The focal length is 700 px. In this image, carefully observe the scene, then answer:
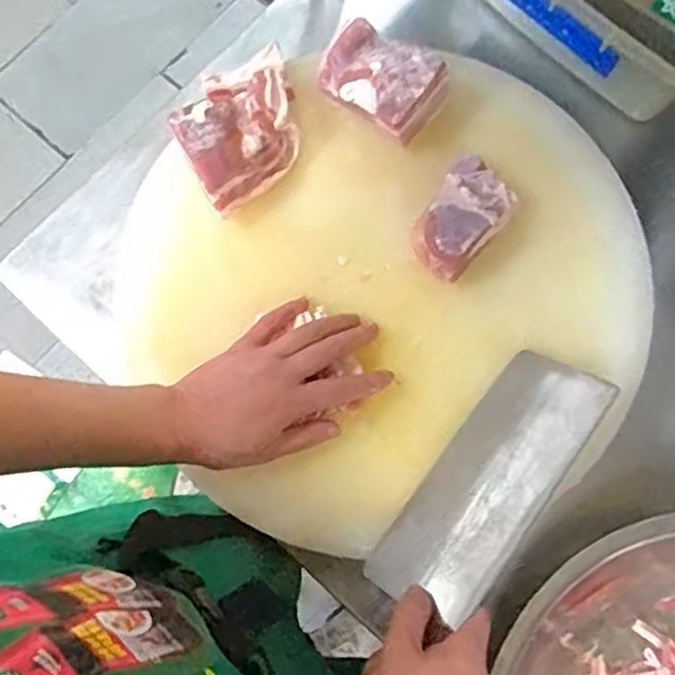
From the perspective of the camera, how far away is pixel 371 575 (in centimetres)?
55.1

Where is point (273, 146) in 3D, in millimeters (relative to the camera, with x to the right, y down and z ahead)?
(-55, -165, 607)

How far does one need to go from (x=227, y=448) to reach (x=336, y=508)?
10.8cm

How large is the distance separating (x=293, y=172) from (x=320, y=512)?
30.0 cm

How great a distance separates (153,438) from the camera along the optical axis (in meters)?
0.497

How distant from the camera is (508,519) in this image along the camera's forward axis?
1.694 feet

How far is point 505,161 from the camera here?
0.636 meters

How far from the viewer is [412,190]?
62.9 centimetres

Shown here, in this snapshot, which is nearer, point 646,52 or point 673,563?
point 673,563

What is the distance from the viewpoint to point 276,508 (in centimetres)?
57.4

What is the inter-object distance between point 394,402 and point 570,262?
0.197 metres

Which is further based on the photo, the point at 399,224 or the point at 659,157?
the point at 659,157

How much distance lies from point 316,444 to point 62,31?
1.543m

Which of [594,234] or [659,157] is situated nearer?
[594,234]

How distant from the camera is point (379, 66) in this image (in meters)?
0.603

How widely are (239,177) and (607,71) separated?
366 mm

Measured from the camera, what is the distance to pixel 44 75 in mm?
1692

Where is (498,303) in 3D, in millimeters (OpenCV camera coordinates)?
(139, -29, 603)

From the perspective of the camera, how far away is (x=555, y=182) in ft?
2.073

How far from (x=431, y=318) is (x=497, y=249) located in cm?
8.9

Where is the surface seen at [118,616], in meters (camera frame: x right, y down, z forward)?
(-0.103, 0.131, 0.329)

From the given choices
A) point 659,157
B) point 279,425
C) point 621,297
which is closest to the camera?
point 279,425

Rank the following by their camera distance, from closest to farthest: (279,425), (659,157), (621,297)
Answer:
(279,425)
(621,297)
(659,157)
